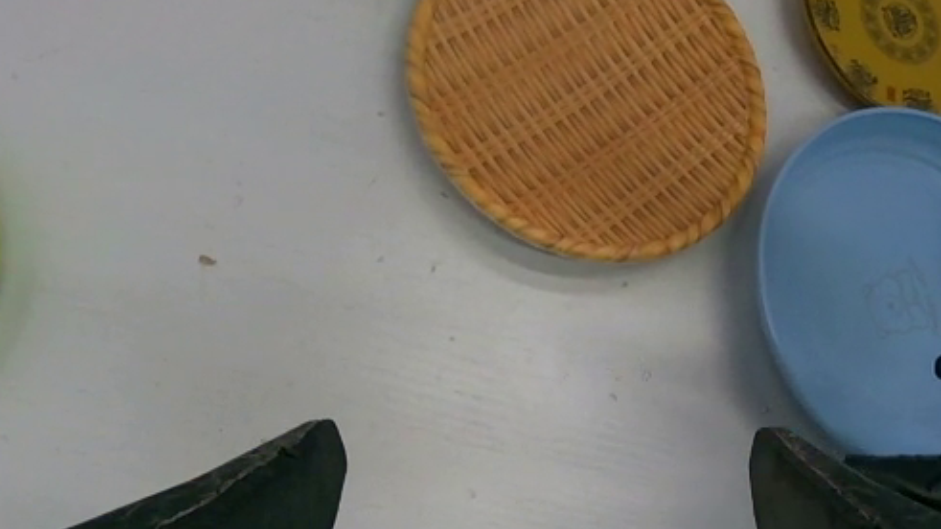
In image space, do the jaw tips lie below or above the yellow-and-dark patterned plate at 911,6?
below
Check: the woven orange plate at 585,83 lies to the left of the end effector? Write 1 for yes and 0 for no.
0
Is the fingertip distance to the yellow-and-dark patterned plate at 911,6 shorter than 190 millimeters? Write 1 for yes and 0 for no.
0
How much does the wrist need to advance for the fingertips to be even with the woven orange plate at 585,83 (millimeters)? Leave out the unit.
254
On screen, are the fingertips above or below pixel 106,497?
above
